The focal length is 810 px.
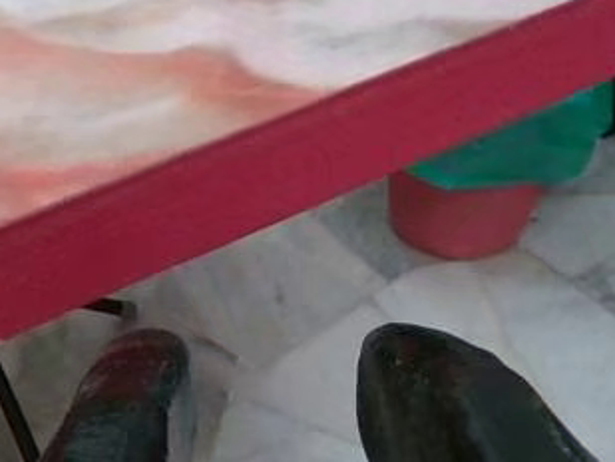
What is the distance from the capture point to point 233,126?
0.123m

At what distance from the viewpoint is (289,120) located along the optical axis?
128 mm

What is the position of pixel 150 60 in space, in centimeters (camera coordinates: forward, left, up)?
(13.6, 2.7, 2.9)

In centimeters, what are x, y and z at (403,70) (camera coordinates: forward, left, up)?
(13.6, -1.5, 2.6)

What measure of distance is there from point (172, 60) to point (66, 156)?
29 mm

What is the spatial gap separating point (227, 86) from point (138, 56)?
20 mm

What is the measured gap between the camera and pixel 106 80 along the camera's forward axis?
0.434ft

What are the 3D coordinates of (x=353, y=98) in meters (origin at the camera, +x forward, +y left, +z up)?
(0.133, -0.007, 0.021)

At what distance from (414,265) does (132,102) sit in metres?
1.152

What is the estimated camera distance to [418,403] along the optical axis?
0.080 meters

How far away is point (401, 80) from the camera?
0.450ft

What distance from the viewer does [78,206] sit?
4.45 inches

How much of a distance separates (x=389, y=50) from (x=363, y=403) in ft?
0.198

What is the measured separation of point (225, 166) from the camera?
4.93 inches

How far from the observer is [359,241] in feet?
4.250

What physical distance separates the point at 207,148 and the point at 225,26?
0.108 feet

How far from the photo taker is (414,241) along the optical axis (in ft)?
4.192
